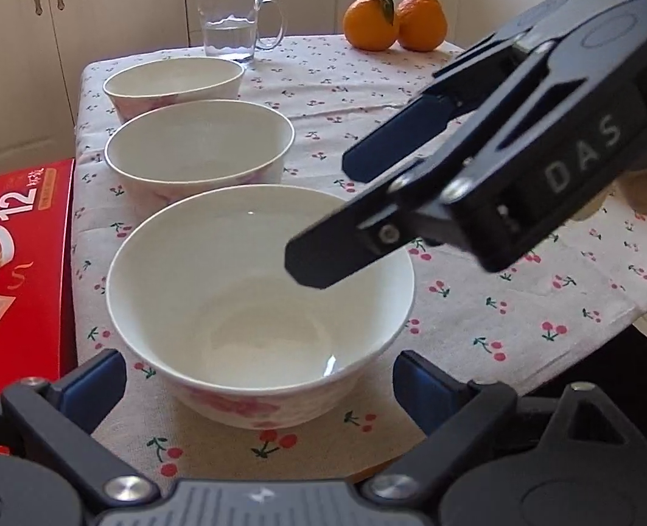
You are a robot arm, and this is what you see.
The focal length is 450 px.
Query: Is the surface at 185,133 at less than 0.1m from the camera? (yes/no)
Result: no
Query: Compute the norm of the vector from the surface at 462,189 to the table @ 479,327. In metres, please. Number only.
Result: 0.150
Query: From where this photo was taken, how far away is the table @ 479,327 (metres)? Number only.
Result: 0.218
